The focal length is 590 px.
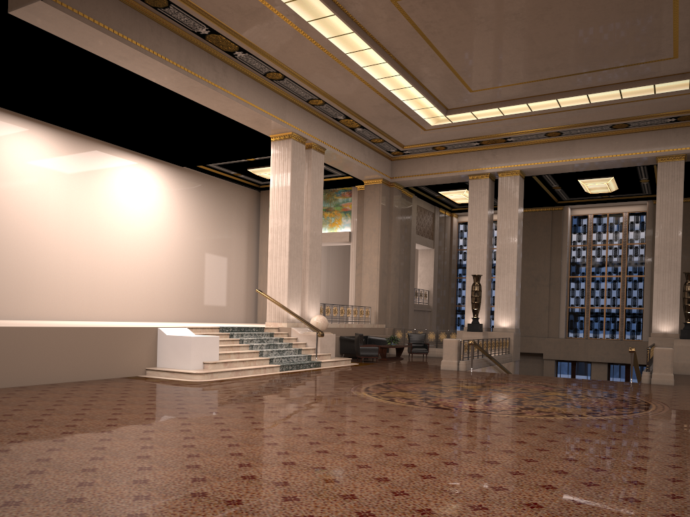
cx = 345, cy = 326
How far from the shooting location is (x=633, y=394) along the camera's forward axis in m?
11.0

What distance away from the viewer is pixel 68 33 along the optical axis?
1091 centimetres

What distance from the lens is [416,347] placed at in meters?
20.1

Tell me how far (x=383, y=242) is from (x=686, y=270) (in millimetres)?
12035

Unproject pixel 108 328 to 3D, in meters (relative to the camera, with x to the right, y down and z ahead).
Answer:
(-4.40, 0.04, 11.06)

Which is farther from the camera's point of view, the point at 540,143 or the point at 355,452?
the point at 540,143

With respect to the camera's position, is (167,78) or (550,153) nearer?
(167,78)

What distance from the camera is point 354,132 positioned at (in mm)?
19040

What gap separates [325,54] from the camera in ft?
44.7

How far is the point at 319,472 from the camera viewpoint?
4.75 metres

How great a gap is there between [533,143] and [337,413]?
14963mm

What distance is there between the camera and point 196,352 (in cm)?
1179

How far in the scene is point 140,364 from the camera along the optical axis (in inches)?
462

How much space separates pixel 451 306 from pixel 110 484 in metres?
24.6

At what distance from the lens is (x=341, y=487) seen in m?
4.35

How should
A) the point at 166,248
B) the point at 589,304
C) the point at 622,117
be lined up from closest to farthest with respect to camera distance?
the point at 622,117, the point at 166,248, the point at 589,304

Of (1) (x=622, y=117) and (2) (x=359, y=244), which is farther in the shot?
(2) (x=359, y=244)

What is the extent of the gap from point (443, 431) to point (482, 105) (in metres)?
12.9

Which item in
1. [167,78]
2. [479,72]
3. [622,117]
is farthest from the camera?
[622,117]

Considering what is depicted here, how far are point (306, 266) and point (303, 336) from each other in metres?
2.37

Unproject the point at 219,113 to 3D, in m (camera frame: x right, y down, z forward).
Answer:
(-3.17, -5.38, 14.98)

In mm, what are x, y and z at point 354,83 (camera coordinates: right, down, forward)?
(252, -6256, 15283)

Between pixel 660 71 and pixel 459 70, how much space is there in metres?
4.81
